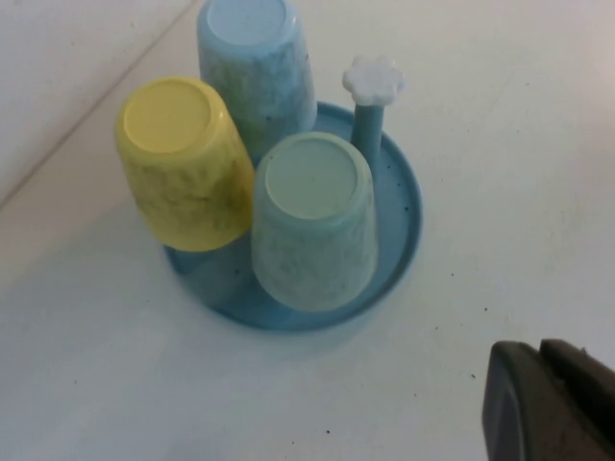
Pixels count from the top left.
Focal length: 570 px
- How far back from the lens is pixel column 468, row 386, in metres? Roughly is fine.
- Roughly 0.38 m
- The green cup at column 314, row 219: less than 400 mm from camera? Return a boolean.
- True
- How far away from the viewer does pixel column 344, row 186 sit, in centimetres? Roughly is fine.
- Roughly 29 cm
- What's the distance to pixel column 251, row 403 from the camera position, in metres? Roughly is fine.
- Roughly 0.37 m
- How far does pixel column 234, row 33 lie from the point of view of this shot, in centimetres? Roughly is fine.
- Roughly 32 cm
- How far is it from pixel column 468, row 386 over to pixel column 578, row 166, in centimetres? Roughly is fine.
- Roughly 19 cm
